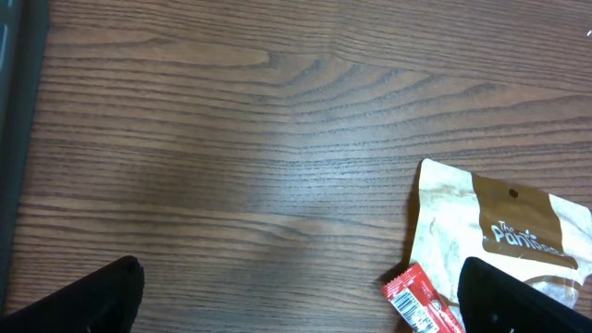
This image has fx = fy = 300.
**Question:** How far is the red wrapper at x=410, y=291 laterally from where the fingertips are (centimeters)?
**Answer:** right by 8.1

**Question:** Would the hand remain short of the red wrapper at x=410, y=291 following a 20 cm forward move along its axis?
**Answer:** No

